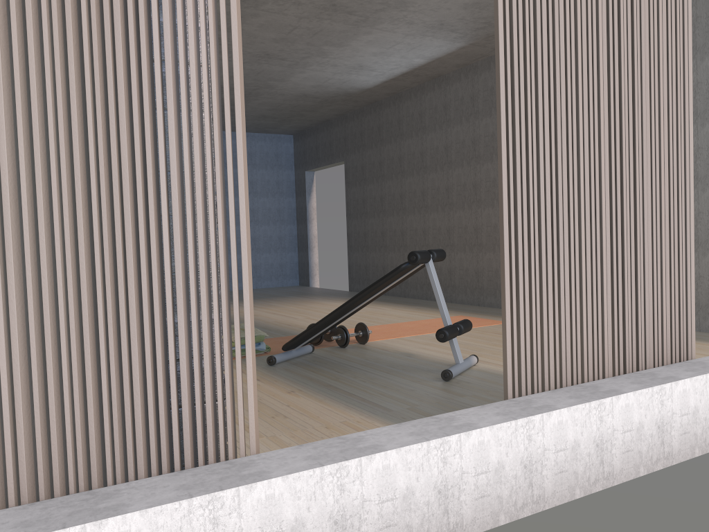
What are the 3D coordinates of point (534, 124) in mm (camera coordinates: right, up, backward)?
(638, 503, -2180)

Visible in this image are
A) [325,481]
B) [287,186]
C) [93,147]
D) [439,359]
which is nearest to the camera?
[93,147]

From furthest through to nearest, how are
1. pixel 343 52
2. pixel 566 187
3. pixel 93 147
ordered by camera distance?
pixel 343 52 → pixel 566 187 → pixel 93 147

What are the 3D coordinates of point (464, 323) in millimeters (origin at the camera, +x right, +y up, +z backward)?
(682, -353, -3792)

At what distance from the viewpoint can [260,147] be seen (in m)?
11.0

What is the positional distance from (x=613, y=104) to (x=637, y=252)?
23.5 inches

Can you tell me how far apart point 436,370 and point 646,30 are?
218cm

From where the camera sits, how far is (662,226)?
2.56 metres

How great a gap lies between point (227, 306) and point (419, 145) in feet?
21.6

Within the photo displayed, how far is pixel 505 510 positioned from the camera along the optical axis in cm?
187

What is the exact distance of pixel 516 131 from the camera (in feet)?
7.02

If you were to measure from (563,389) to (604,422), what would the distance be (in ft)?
0.61

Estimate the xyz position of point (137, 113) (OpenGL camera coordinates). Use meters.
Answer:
(-0.53, 0.37, -1.51)

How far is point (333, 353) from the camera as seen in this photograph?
4.48 metres

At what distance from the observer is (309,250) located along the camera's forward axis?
11.0 metres

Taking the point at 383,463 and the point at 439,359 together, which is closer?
the point at 383,463

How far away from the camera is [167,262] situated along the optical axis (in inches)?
61.1

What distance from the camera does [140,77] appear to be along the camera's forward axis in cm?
154

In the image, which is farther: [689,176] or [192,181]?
[689,176]

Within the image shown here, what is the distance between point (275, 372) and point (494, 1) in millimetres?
2588

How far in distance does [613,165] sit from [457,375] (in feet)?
5.36

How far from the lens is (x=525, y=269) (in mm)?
2177

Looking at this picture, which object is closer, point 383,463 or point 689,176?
point 383,463
